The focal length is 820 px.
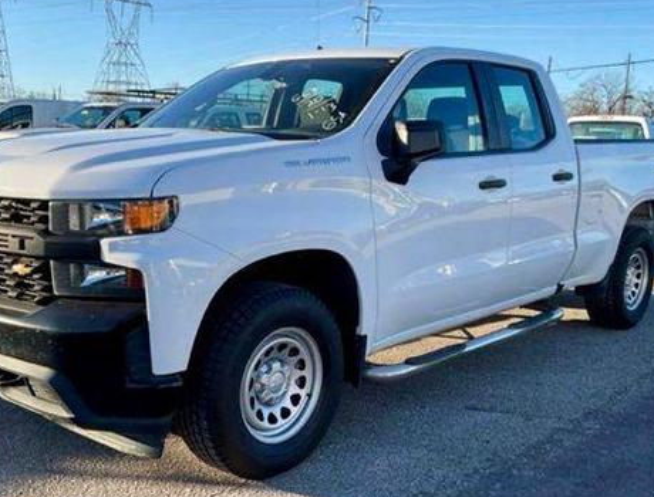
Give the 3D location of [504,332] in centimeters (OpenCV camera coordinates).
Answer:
(111, 53, 524)

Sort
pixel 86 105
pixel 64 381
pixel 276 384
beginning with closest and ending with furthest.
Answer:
pixel 64 381, pixel 276 384, pixel 86 105

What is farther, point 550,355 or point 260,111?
point 550,355

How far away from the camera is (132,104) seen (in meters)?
16.5

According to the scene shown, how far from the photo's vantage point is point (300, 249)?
12.2 feet

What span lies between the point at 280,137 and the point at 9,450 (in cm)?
204

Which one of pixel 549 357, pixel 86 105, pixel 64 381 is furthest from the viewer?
pixel 86 105

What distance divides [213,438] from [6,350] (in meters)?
0.94

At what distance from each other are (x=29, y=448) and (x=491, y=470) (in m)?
2.27

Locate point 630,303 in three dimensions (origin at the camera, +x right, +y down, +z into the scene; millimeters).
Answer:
(2508, 455, 6944)

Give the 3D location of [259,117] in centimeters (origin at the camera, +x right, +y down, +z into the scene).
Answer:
(-38, -75, 466)

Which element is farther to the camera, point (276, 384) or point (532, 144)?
point (532, 144)

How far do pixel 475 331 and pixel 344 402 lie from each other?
1940 mm

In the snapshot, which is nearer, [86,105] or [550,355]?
[550,355]

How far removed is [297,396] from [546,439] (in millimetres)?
1418

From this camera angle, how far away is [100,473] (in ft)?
12.3

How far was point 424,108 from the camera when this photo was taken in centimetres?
464

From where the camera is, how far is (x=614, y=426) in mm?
4663

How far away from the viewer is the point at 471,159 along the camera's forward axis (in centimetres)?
478

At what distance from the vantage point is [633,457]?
424 centimetres

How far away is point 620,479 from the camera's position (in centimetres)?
398

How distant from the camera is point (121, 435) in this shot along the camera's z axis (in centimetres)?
335

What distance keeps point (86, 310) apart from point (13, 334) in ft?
1.09
